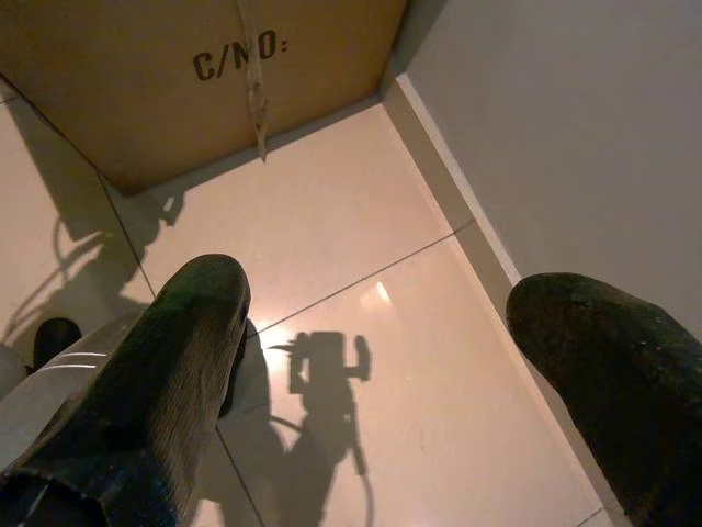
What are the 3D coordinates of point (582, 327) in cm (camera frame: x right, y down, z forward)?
(4.1, 1.2, 7.8)

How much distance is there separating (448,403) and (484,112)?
45.2cm

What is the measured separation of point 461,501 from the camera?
69.7 cm

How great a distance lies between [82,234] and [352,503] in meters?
0.59

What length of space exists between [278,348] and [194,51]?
17.15 inches

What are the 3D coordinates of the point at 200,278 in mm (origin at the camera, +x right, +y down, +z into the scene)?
(-29, 3, 88)

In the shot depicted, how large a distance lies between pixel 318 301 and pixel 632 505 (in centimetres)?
66.5

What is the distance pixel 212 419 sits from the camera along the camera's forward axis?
0.08 m

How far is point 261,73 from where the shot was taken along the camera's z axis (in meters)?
0.57

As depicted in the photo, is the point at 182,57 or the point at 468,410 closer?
the point at 182,57

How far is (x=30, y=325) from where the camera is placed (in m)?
0.66

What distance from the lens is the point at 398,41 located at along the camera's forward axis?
0.69 m

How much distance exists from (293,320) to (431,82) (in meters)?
0.43

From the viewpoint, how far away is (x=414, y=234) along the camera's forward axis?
77.7 cm

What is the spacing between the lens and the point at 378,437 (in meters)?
0.70

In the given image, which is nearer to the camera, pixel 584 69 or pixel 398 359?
pixel 584 69

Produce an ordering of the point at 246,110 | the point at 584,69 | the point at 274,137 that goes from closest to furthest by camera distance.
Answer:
the point at 584,69, the point at 246,110, the point at 274,137

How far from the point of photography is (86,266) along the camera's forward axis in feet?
2.26

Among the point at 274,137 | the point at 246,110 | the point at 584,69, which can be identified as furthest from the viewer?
the point at 274,137

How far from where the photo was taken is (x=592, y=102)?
44.9 cm

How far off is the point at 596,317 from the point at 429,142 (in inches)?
27.01

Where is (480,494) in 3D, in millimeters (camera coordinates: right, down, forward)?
(210, 368, 704)

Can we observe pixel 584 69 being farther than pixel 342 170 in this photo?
No
